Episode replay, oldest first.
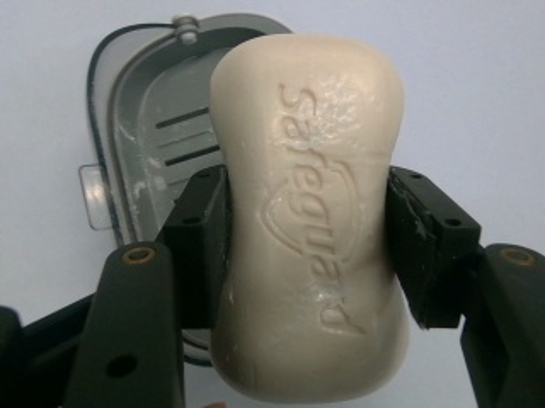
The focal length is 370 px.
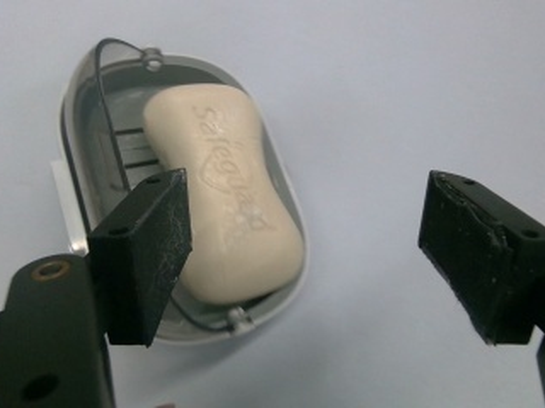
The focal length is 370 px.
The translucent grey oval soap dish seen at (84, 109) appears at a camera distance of 172 mm.
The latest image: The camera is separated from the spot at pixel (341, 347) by 185 mm.
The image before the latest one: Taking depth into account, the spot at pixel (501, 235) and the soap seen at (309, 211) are 160 mm apart.
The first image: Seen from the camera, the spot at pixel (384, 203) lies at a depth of 90 mm.
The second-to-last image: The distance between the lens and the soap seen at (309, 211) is 81 mm.
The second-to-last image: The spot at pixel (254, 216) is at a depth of 82 mm.
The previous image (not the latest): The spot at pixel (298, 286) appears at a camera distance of 79 mm.
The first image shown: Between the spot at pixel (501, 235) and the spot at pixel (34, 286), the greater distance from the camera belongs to the spot at pixel (501, 235).
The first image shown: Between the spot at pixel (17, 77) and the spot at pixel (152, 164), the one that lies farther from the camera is the spot at pixel (17, 77).
